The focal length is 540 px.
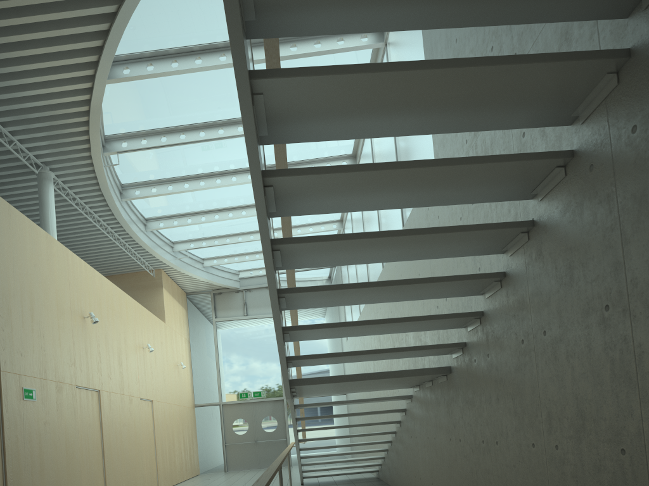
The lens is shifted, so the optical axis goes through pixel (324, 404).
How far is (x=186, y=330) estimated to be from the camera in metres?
16.3

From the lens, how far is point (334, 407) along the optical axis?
16.8 meters

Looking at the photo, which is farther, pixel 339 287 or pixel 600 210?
pixel 339 287

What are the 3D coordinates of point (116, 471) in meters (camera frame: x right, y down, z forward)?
(-3.59, 1.17, 9.29)

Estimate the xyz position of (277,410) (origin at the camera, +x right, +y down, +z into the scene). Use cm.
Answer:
(-145, 20, 1680)

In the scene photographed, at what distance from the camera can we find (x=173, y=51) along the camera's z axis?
6.64 meters

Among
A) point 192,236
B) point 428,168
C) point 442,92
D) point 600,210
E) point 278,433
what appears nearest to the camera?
point 442,92

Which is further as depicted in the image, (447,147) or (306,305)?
(447,147)

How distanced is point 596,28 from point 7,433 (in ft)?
20.5

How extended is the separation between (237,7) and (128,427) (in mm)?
9230

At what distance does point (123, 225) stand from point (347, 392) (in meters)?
6.67

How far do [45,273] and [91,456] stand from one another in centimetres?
282

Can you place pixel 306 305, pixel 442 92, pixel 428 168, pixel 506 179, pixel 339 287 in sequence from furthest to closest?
pixel 306 305 > pixel 339 287 > pixel 506 179 > pixel 428 168 > pixel 442 92

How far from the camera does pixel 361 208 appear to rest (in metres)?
3.01

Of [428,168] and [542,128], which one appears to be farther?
[542,128]

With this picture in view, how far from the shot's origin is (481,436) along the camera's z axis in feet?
14.2

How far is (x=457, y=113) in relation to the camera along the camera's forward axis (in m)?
2.43

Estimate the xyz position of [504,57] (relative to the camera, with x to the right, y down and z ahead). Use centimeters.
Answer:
(71, -136, 212)

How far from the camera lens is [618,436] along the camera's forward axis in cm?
244

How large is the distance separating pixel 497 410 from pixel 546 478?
0.81 metres

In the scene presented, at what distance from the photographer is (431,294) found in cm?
388

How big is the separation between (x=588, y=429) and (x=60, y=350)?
6.99 metres

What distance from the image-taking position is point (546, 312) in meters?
3.04
